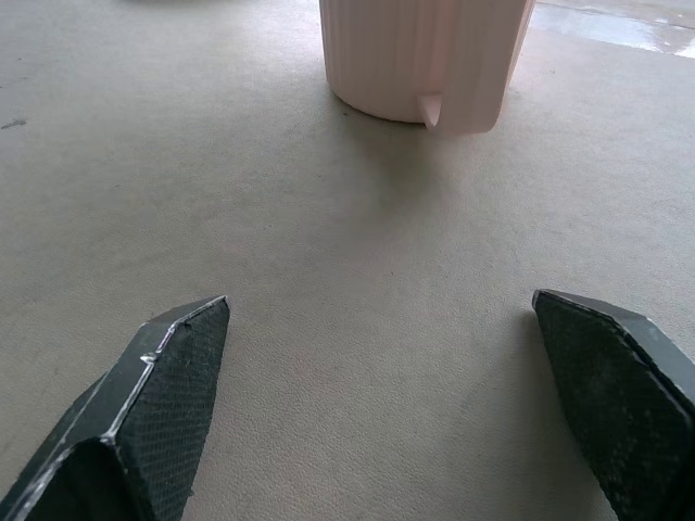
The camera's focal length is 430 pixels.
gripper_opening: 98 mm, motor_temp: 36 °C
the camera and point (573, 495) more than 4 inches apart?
no
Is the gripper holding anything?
No, it's empty.
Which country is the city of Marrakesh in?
Marrakesh is in Morocco.
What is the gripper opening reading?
The gripper opening reads 98 mm.
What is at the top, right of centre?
It is a pale pink mug with a handle, partly cut off by the top edge.
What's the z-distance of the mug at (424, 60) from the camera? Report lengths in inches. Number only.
5.2
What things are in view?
A pink mug, two black gripper fingers, a grey surface
